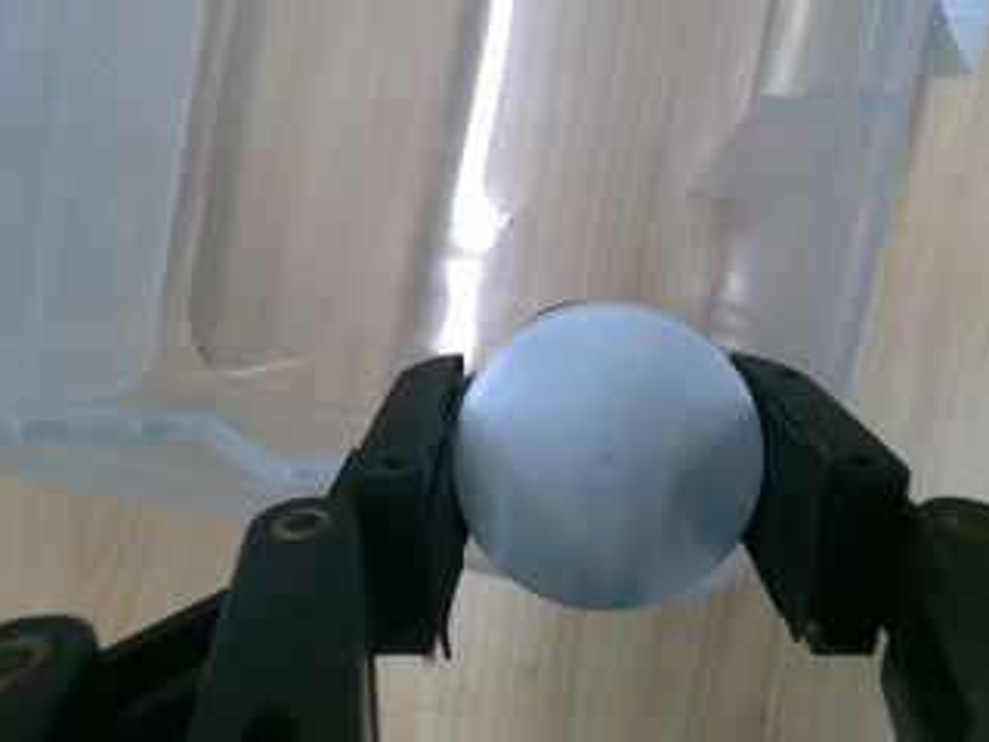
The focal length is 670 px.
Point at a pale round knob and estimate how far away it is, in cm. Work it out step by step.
Location: (610, 431)
Edge pixels: (455, 456), (761, 456)
Span in the image = 761 - 455 = 306 px
Real span ≈ 4.0 cm
Distance from the camera = focal length * real span / span in the image = 670 * 4.0 / 306 = 8.8 cm
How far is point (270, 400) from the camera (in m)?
0.228
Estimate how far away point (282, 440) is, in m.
0.229
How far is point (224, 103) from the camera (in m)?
0.222
